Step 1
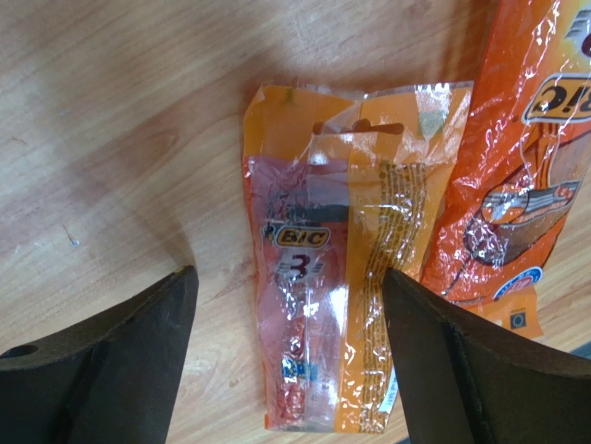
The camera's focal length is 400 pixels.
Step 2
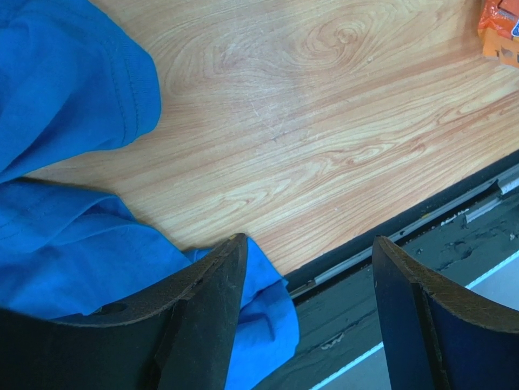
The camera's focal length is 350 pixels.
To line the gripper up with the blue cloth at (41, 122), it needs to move 11.8 cm to the left.
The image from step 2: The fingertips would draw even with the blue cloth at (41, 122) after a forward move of 4.1 cm.
